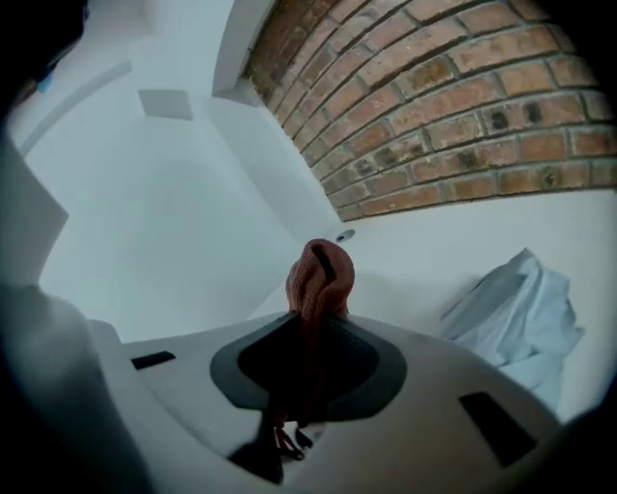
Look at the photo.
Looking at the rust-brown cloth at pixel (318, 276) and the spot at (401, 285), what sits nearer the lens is the rust-brown cloth at pixel (318, 276).
